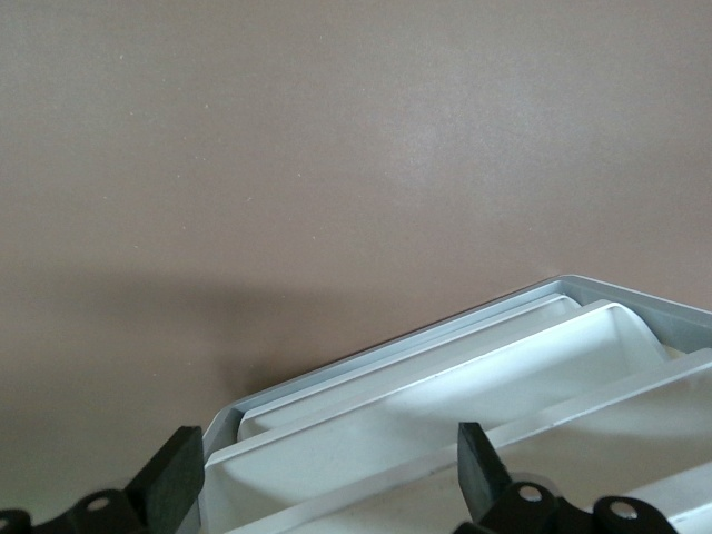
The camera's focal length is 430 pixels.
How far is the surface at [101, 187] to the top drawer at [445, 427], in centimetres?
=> approx 28.3 centimetres
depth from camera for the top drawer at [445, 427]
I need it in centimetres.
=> It's about 23.8 centimetres away.
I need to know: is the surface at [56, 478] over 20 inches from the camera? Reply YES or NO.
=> NO
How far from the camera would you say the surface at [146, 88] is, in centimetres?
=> Somewhere near 29.6 centimetres.
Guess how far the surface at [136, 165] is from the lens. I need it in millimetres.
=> The surface at [136, 165] sits about 304 millimetres away.
